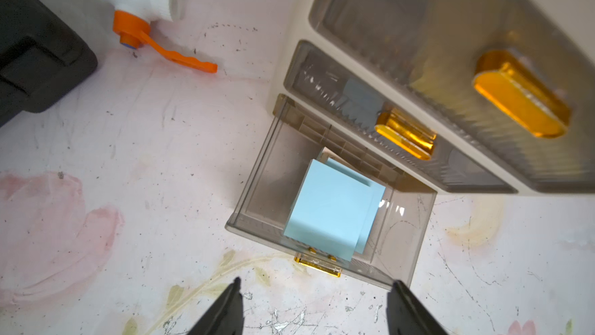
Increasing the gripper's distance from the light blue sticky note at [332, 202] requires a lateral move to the left.
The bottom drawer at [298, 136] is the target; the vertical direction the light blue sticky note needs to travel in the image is up.
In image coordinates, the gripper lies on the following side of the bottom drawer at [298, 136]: right.
